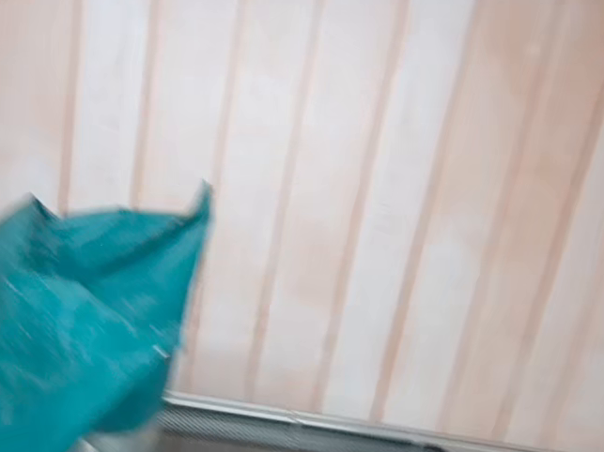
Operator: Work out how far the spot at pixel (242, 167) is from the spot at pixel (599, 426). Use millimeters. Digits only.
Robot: 463
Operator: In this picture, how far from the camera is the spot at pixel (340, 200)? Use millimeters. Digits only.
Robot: 633
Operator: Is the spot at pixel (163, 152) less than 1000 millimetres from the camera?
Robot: yep
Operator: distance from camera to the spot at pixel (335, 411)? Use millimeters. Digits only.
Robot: 645
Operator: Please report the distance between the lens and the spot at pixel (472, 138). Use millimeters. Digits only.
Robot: 651
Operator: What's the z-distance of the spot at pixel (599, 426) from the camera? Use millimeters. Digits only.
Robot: 699
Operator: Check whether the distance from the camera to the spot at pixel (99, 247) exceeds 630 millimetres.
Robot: nope
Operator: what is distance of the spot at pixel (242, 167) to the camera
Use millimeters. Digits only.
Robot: 614
